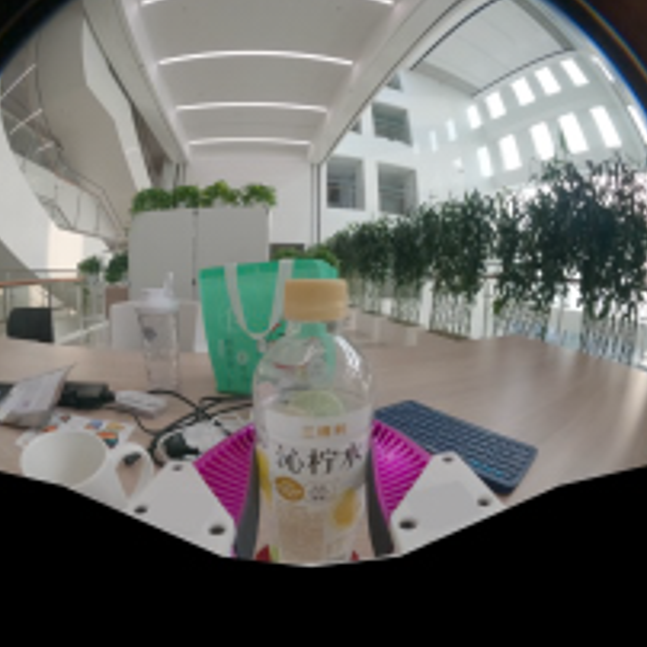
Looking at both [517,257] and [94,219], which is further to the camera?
[94,219]

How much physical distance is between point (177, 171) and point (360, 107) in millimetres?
6034

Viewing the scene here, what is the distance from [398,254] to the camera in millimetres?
3580

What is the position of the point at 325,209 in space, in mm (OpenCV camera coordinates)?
(74, -3543, 8268)

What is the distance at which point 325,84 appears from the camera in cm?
503.5

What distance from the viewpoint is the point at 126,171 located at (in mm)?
4626

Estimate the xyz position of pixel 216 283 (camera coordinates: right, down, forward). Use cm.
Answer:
(-20.3, -7.5, 50.2)

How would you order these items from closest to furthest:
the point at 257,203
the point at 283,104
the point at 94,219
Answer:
1. the point at 257,203
2. the point at 94,219
3. the point at 283,104

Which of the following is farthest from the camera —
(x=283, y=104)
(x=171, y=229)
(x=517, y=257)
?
(x=283, y=104)

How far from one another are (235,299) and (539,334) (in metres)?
2.418

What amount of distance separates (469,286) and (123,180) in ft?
24.389

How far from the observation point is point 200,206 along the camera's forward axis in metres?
2.675

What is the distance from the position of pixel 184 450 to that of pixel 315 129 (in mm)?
9212

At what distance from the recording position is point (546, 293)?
5.678 ft

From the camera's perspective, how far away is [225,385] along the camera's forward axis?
20.30 inches

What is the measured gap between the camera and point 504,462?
0.845 feet

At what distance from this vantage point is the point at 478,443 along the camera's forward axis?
0.314 m

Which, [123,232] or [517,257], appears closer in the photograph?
[517,257]

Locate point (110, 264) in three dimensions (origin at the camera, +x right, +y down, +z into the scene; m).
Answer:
(-2.532, -0.684, 2.566)

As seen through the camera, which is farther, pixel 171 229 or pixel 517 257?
pixel 171 229

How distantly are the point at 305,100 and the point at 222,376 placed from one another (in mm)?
7971

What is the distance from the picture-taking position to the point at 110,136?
3.457 metres

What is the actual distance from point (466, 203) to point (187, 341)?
281.9 cm
